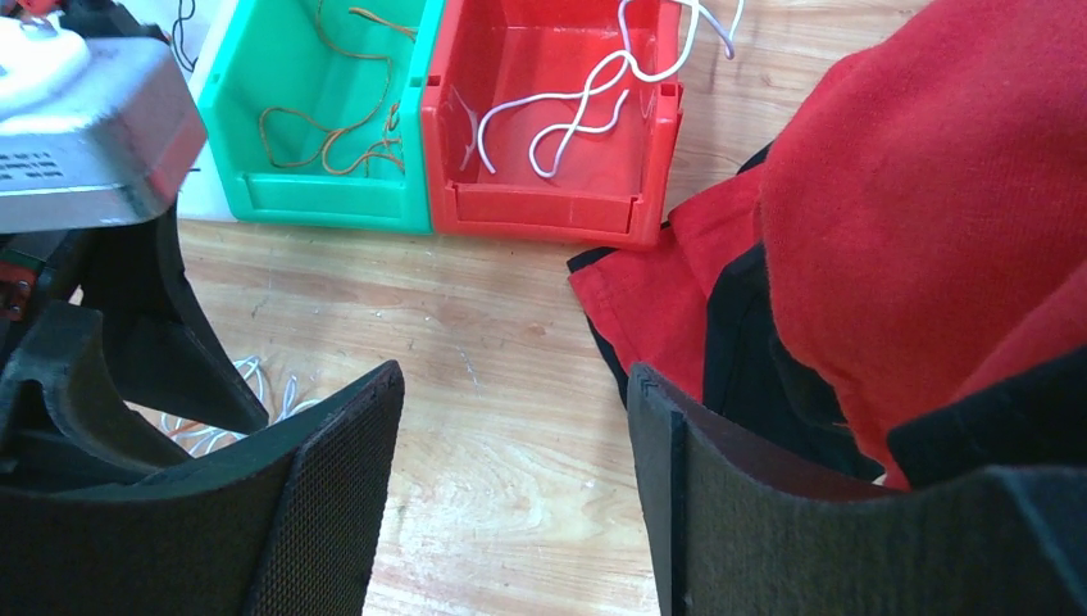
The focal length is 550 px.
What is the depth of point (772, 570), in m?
0.06
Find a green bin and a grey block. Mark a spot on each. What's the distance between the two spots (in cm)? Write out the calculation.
Green bin: pixel (327, 205), depth: about 30.3 cm
Grey block: pixel (90, 141), depth: about 10.7 cm
Offset in the image plane: about 3.7 cm
Depth offset = 30.3 - 10.7 = 19.6 cm
Distance = sqrt(offset in the image plane^2 + depth offset^2) = sqrt(3.7^2 + 19.6^2) = 19.9 cm
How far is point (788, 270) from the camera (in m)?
0.13
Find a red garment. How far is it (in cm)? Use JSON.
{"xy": [923, 194], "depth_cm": 10.5}
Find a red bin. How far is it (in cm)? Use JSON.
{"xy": [545, 208], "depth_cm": 28.3}
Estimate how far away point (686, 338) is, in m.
0.28
